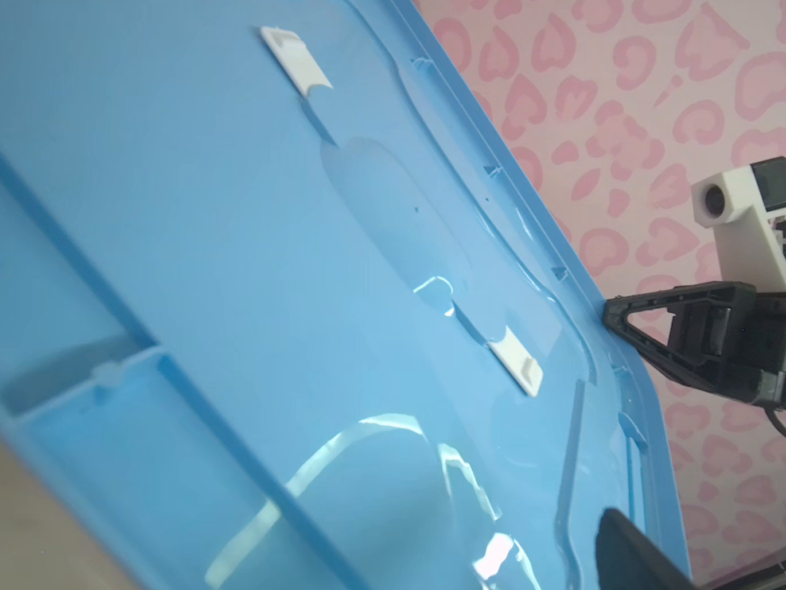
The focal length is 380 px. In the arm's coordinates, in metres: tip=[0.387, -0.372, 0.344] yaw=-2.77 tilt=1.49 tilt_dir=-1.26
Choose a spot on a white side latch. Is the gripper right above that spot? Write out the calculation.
White side latch: pixel (509, 350)
Spot straight below the gripper: (418, 548)
Offset right in the picture ≈ 0.029 m
Offset up in the picture ≈ 0.075 m
Picture right, in the arm's axes = (cos(yaw), sin(yaw)) = (cos(-2.77), sin(-2.77)) = (-0.932, -0.363)
Picture up, in the arm's axes = (-sin(yaw), cos(yaw)) = (0.363, -0.932)
Move = offset right × picture right + offset up × picture up = 0.029 × (-0.932, -0.363) + 0.075 × (0.363, -0.932) = (0.000, -0.080) m
New position = tip + move = (0.387, -0.372) + (0.000, -0.080) = (0.387, -0.452) m
Length of the move = √(0.000² + (-0.080)²) = 0.080 m
Lined up (within 0.02 m)? 0.080 ≥ 0.02, so no
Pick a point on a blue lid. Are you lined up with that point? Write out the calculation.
Blue lid: pixel (222, 274)
Spot straight below the gripper: (418, 548)
Offset right in the picture ≈ -0.069 m
Offset up in the picture ≈ 0.019 m
Picture right, in the arm's axes = (cos(yaw), sin(yaw)) = (cos(-2.77), sin(-2.77)) = (-0.932, -0.363)
Picture up, in the arm's axes = (-sin(yaw), cos(yaw)) = (0.363, -0.932)
Move = offset right × picture right + offset up × picture up = -0.069 × (-0.932, -0.363) + 0.019 × (0.363, -0.932) = (0.071, 0.007) m
New position = tip + move = (0.387, -0.372) + (0.071, 0.007) = (0.458, -0.365) m
Length of the move = √(0.071² + 0.007²) = 0.071 m
Lined up (within 0.02 m)? 0.071 ≥ 0.02, so no
